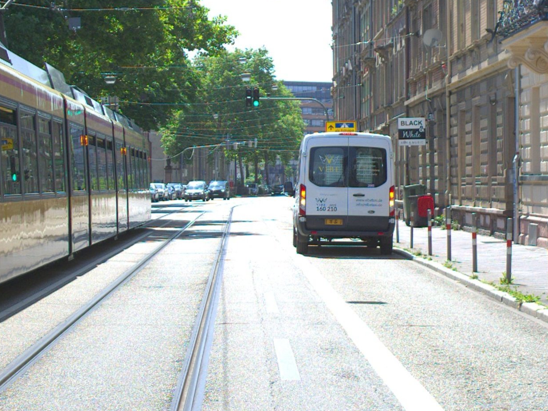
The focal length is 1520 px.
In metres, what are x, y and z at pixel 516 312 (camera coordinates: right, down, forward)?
(2.89, 1.27, 18.11)

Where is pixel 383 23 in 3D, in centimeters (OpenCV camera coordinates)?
(524, -869, 7303)

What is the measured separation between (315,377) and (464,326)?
4.68 m

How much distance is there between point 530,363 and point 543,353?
0.84 meters

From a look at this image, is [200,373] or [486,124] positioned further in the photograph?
[486,124]

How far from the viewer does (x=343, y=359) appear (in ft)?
42.5

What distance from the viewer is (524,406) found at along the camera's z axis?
10.5 metres

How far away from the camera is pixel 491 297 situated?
2050cm

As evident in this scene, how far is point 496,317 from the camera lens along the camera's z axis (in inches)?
685

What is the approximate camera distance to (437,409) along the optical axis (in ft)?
33.7

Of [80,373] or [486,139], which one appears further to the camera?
[486,139]

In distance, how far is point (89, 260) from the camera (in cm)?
2921

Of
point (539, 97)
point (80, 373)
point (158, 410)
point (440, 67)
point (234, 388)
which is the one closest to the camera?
point (158, 410)

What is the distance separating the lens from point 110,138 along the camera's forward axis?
31.4 m

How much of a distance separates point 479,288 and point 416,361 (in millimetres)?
9479

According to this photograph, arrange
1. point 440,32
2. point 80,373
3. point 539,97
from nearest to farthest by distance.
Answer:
point 80,373 → point 539,97 → point 440,32

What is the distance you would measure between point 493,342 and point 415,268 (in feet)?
39.4

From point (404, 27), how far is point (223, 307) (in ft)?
146

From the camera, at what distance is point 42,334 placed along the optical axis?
50.2 feet

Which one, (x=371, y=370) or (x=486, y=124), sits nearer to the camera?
(x=371, y=370)

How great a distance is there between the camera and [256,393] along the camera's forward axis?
11.0 meters

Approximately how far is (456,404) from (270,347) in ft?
12.2

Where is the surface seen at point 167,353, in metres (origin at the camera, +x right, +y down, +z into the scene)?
(-0.96, 1.32, 13.72)
